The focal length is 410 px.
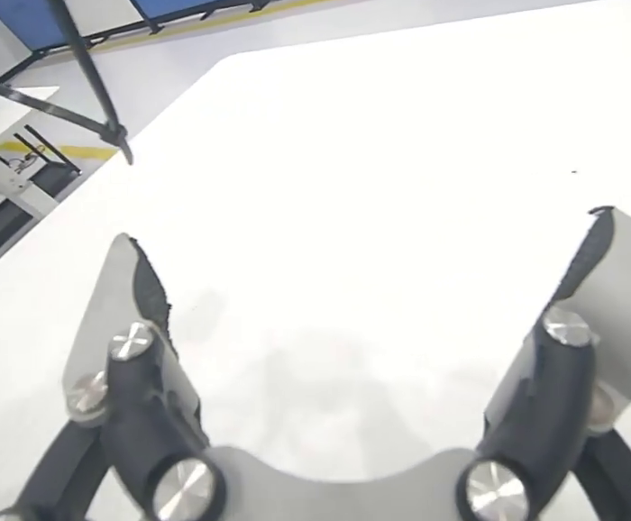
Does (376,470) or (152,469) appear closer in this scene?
(152,469)

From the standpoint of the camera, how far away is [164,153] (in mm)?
487

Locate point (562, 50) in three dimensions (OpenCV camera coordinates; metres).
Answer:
(0.211, -0.178, 0.294)

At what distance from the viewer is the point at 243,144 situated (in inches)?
16.83

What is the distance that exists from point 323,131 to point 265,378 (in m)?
0.230

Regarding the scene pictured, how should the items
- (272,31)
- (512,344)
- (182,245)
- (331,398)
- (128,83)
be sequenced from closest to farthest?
1. (512,344)
2. (331,398)
3. (182,245)
4. (272,31)
5. (128,83)

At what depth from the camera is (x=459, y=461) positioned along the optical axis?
63 mm

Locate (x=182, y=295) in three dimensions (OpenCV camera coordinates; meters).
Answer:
(-0.101, 0.024, 0.342)

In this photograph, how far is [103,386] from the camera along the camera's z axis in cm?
8.5

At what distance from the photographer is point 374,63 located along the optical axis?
1.333 feet

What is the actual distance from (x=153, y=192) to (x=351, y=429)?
336 mm

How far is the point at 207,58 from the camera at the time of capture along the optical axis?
2279 mm

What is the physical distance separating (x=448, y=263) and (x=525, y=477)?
0.193 metres

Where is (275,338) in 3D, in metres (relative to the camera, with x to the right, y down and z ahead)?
(-0.023, 0.048, 0.277)

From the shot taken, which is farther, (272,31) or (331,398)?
(272,31)

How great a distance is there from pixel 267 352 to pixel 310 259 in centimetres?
7.1

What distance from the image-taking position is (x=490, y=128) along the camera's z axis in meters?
0.287

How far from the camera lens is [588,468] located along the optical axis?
0.078 metres

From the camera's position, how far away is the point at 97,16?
3.255 metres

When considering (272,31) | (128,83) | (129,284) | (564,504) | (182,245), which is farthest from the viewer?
(128,83)

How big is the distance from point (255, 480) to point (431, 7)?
1.909 m

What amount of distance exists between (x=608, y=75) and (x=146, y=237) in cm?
42.1

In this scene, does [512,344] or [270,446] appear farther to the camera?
[270,446]
